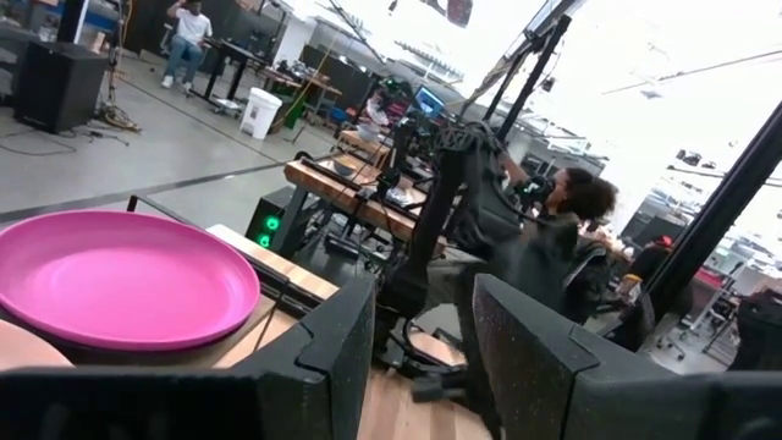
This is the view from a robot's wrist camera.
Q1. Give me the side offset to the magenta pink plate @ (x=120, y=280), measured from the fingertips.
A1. 246 mm to the left, roughly.

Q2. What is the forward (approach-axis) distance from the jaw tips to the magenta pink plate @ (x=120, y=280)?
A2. Estimated 202 mm.

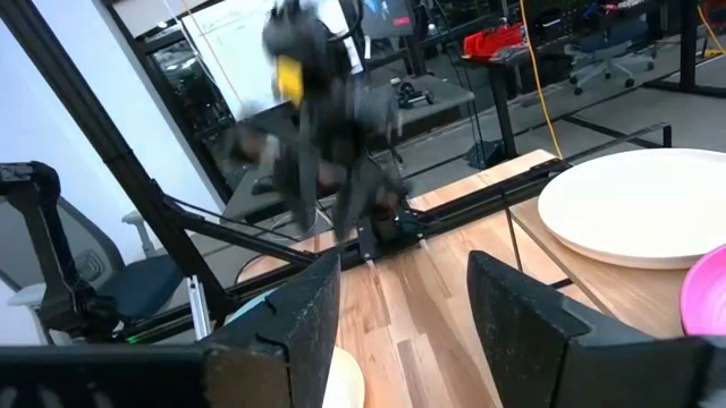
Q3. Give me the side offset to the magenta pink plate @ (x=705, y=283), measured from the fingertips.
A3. 208 mm to the right, roughly.

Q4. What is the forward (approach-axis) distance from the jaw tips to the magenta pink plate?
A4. Estimated 109 mm.

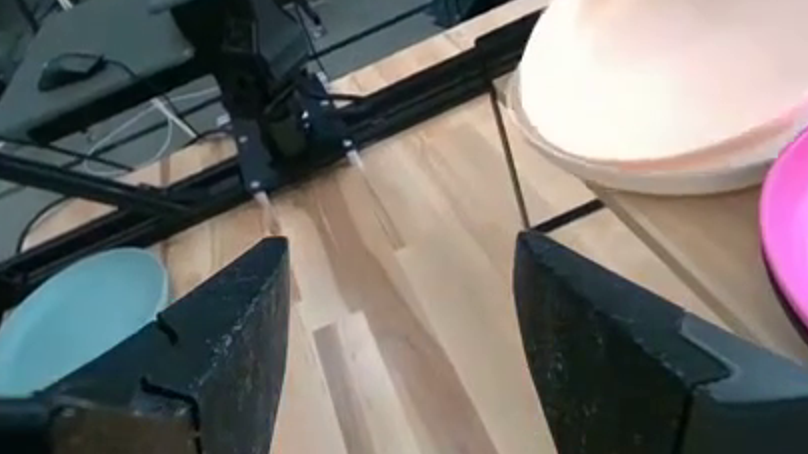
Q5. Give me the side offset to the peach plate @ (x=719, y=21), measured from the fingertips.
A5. 198 mm to the right, roughly.

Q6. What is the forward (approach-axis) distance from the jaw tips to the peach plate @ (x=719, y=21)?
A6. Estimated 267 mm.

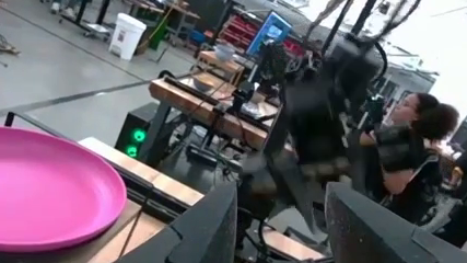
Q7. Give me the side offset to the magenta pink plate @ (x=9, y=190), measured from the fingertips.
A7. 246 mm to the left, roughly.

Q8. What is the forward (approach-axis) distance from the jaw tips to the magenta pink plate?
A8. Estimated 202 mm.

